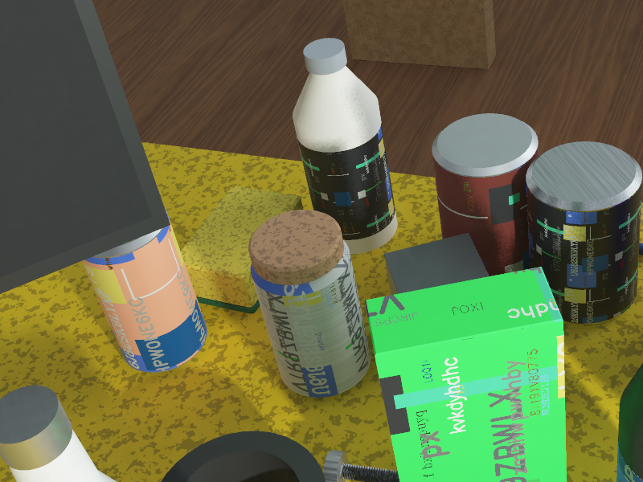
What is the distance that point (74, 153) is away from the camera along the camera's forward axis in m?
0.555

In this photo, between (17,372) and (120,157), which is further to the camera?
(17,372)

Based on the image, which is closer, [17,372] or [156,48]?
[17,372]

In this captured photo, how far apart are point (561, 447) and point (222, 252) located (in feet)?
1.099

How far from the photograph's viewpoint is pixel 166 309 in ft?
2.260

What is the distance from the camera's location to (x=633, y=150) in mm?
1976

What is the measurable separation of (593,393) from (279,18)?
85.60 inches

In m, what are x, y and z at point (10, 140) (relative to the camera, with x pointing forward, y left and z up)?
(0.535, 0.169, 0.054)

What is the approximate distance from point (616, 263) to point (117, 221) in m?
0.325

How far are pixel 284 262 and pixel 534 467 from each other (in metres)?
0.194

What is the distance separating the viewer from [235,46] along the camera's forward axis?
2600 mm

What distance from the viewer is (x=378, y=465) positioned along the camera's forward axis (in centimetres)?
62.9

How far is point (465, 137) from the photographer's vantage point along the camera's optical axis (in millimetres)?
696

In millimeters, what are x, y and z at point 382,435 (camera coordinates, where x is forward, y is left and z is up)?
(646, -40, -128)

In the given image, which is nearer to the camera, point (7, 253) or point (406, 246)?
point (7, 253)

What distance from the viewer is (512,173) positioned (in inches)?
26.25

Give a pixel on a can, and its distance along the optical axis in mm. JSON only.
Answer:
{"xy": [486, 186], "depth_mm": 671}

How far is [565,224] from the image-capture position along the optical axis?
0.633 metres
